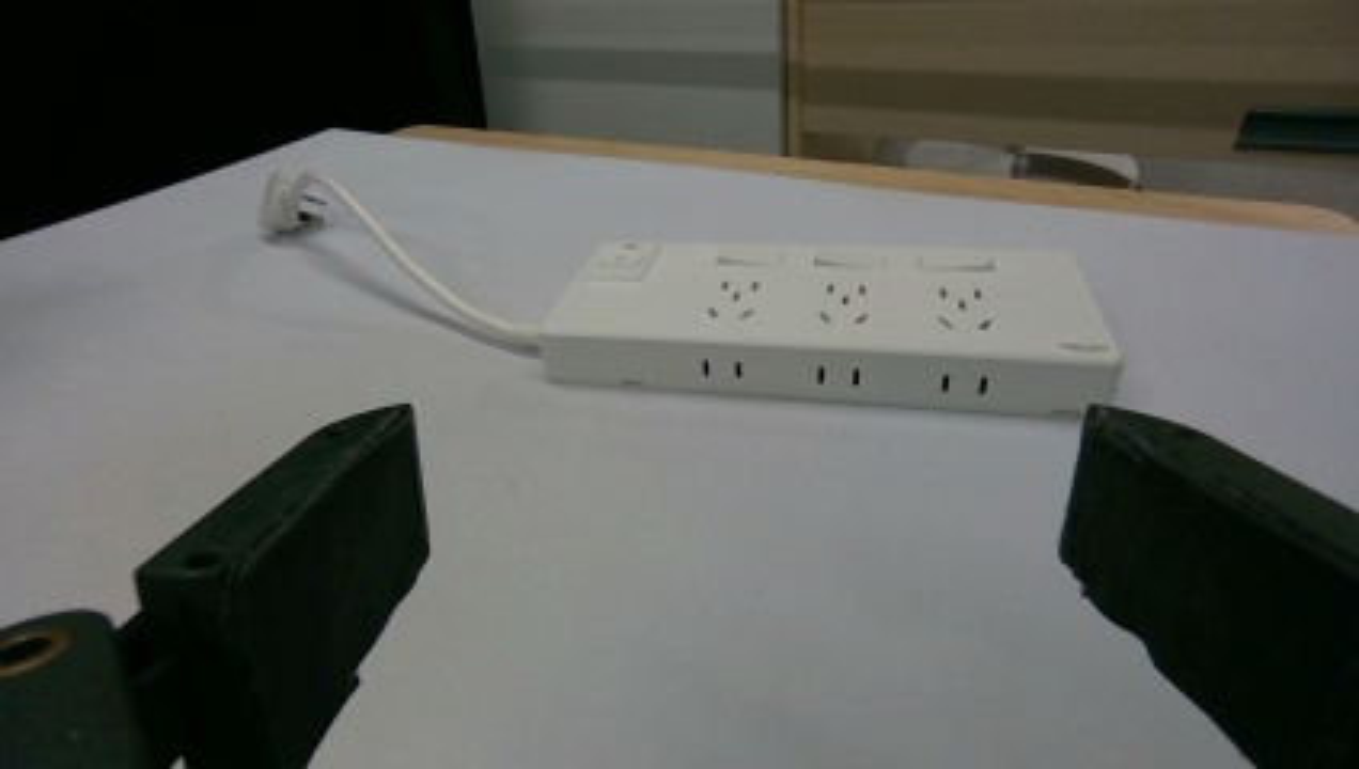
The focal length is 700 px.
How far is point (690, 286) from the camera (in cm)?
29.7
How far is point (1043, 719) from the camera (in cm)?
15.9
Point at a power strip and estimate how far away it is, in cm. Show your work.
Pixel: (959, 328)
Opposite edges: (553, 312), (1110, 335)
Size in the image = √((1110 - 553)² + (335 - 312)²) = 557 px
Physical size ≈ 20.9 cm
Distance from the camera = focal length × physical size / size in the image = 700 × 20.9 / 557 = 26.3 cm
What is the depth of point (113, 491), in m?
0.26
